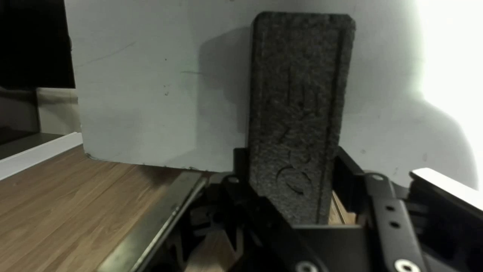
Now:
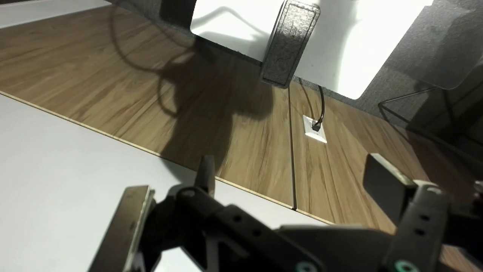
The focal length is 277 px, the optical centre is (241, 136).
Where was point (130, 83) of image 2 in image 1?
[101, 232]
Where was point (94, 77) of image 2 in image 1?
[49, 240]
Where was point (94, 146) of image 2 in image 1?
out of view
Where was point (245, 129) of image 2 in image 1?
hidden
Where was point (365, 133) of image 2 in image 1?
hidden
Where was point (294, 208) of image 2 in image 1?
out of view
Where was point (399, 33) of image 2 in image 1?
out of view
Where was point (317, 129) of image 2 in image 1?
hidden
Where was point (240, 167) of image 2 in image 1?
out of view
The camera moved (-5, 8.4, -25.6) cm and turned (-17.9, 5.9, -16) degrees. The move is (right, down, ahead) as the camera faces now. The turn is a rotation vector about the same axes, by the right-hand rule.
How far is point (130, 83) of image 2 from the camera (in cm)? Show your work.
In image 1: (101, 232)
Lens distortion: small
With the camera's turn undone = (101, 232) rotated by (17.9, -5.9, 16) degrees = (59, 99)
Disparity in x = 59 - 130 = -71 px
Pixels from centre = 59 - 241 = -182 px
Depth = (focal length × move right - pixels from centre × move ahead) / disparity = (277 × (-5) - (-182) × (-25.6)) / (-71) = (-1385 - 4659.2) / (-71) = -6044.2 / (-71) = 85.1 cm
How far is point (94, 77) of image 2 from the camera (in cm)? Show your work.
In image 1: (49, 240)
Lens distortion: small
With the camera's turn undone = (49, 240) rotated by (17.9, -5.9, 16) degrees = (1, 92)
Disparity in x = 1 - 94 = -93 px
Pixels from centre = 1 - 241 = -240 px
Depth = (focal length × move right - pixels from centre × move ahead) / disparity = (277 × (-5) - (-240) × (-25.6)) / (-93) = (-1385 - 6144) / (-93) = -7529 / (-93) = 81.0 cm
